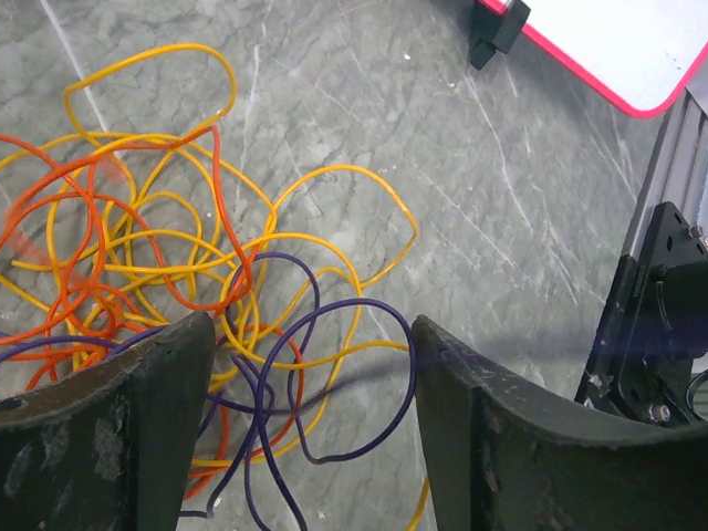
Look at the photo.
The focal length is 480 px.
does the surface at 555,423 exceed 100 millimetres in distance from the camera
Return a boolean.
false

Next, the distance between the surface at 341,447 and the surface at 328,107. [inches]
6.4 inches

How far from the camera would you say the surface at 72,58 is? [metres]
0.179 metres

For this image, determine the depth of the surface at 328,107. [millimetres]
243 millimetres

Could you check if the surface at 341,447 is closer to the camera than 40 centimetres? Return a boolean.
true

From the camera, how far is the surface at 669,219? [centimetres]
39.6 centimetres

